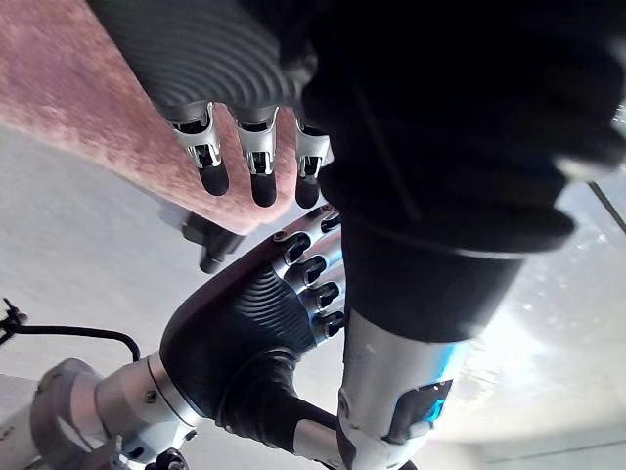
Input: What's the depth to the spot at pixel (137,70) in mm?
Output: Roughly 77 mm
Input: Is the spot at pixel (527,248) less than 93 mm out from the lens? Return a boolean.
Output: True
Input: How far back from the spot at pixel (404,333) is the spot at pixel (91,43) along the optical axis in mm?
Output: Roughly 85 mm
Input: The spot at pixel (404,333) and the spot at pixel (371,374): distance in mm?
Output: Roughly 24 mm
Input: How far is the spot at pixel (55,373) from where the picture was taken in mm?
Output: Roughly 165 mm
